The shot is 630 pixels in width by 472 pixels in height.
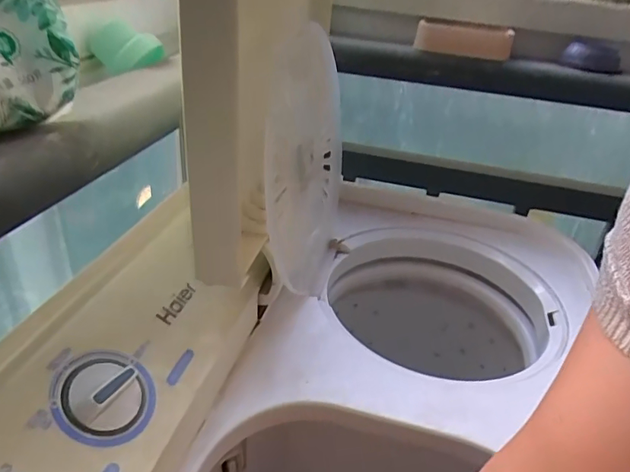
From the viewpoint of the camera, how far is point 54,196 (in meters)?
0.286

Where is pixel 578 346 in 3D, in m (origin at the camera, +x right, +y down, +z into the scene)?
(0.138, 0.058, 0.254)

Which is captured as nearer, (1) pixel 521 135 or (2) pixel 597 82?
(2) pixel 597 82

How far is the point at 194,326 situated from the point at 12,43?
8.61 inches

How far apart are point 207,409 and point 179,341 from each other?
0.056m

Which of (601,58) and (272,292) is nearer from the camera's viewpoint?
(272,292)

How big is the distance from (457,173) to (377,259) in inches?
7.61

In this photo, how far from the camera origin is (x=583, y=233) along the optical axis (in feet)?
2.667

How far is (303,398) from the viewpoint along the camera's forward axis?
1.257 ft

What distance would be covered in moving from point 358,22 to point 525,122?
31.9 cm

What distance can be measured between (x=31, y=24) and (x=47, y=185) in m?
0.092

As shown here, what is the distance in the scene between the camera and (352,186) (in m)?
0.694

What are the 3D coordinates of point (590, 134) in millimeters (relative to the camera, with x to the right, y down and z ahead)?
(440, -162, 774)

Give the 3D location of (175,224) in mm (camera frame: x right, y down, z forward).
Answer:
(-123, -10, 429)

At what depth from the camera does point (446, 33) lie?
614 mm

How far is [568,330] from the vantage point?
0.490m

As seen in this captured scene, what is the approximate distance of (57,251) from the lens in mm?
800

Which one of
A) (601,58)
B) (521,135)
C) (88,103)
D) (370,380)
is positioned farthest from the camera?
(521,135)

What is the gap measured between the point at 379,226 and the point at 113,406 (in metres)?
0.414

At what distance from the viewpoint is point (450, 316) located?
66.1cm

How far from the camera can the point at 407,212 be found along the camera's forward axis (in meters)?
0.667

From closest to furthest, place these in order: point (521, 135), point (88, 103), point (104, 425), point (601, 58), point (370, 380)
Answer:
point (104, 425), point (88, 103), point (370, 380), point (601, 58), point (521, 135)
